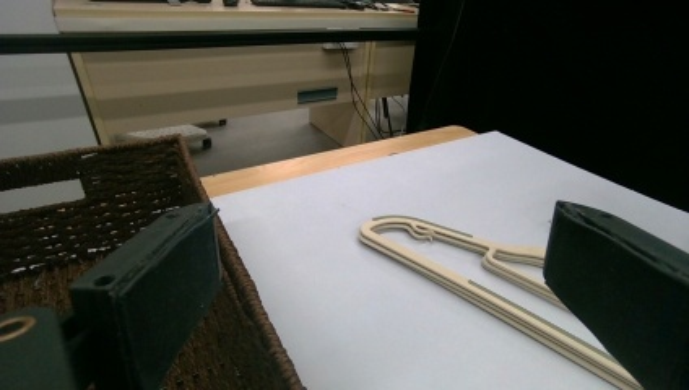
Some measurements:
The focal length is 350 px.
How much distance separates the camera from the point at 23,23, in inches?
The point at 23,23 sits about 38.9 in away.
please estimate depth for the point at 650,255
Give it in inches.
Its depth is about 2.6 in.
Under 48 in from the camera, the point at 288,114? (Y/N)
N
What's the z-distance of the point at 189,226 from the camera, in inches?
3.0 in or so.
